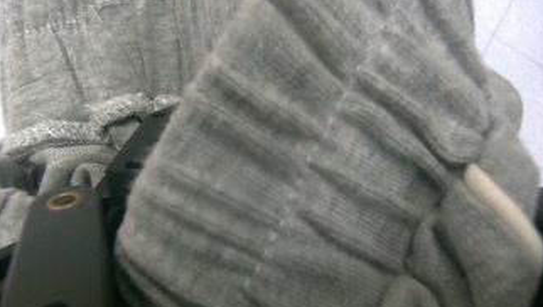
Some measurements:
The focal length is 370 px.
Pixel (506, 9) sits 6.8 in from the camera.
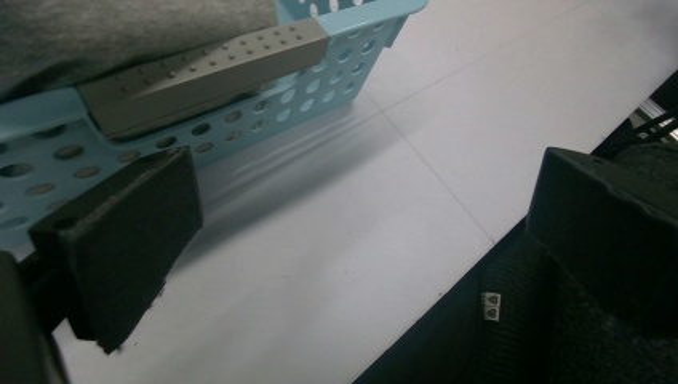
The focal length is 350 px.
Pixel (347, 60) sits 6.7 in from the camera.
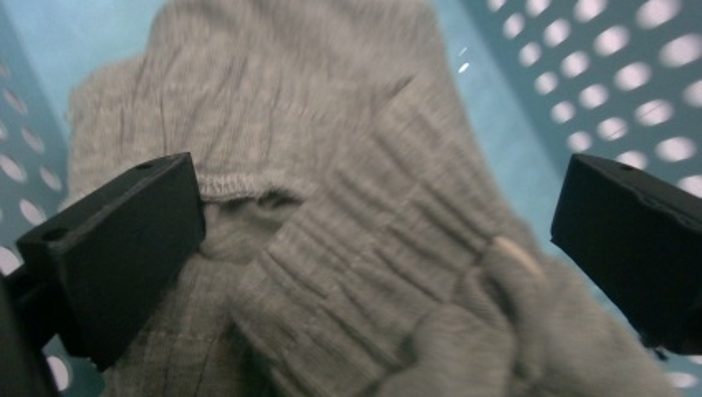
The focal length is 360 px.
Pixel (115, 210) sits 2.4 in from the camera.
